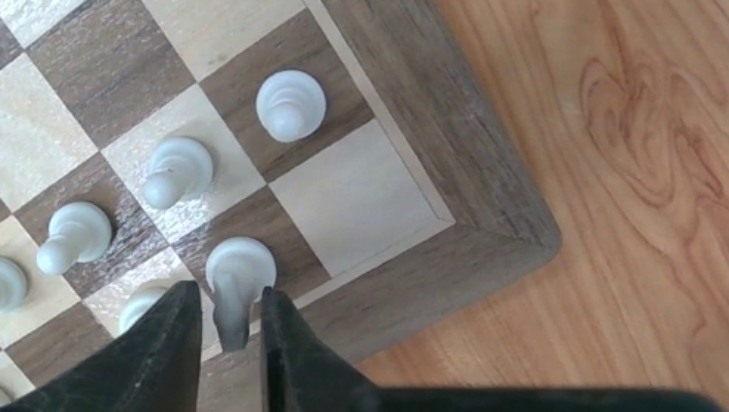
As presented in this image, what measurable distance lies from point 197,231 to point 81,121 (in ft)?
0.13

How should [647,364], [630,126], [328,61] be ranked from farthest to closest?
1. [647,364]
2. [630,126]
3. [328,61]

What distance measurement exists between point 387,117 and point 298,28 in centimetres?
2.9

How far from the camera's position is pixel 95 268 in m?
0.16

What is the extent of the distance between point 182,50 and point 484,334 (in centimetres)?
12.2

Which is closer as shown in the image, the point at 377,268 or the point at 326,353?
the point at 326,353

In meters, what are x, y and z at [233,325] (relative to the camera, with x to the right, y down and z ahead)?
(-0.031, 0.028, 0.147)

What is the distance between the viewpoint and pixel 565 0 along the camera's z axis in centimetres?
17.2

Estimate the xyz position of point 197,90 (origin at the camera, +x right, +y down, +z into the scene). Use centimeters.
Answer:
(-4.0, -2.8, 14.7)

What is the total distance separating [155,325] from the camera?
10.9 cm

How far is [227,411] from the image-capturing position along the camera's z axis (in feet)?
0.58

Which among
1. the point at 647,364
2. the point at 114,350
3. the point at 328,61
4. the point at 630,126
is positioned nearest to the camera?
the point at 114,350

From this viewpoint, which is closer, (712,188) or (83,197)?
(83,197)

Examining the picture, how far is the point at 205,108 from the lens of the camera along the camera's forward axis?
0.488ft

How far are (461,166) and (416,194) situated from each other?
1.2 cm

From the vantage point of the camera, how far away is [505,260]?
0.17 meters

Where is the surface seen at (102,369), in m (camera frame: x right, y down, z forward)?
(-0.038, 0.024, 0.087)

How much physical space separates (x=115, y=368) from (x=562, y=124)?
0.14m

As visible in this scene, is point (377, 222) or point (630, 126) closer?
point (377, 222)

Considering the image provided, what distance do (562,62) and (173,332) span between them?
0.406ft

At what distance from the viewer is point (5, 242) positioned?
156 millimetres

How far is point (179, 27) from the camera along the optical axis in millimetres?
143

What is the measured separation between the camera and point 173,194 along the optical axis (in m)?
0.15
